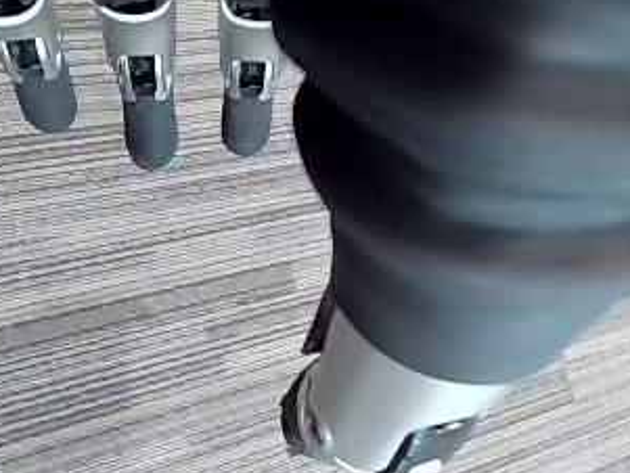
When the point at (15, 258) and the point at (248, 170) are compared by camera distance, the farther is the point at (248, 170).
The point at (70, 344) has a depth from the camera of 526 millimeters.
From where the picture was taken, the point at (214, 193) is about 606 millimeters away.
